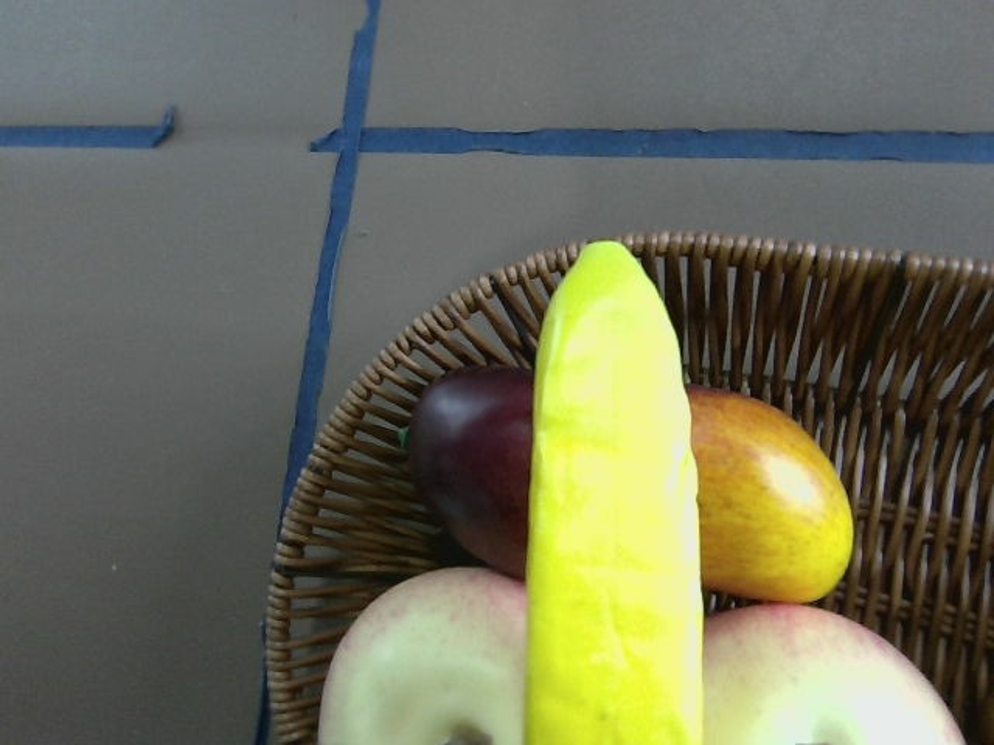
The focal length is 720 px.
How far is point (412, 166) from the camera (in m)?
0.275
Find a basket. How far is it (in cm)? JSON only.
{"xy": [867, 342], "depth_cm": 20.0}
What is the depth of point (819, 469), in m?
0.179
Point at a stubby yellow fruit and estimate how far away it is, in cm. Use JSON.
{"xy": [771, 497], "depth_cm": 17.2}
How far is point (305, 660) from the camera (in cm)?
22.5
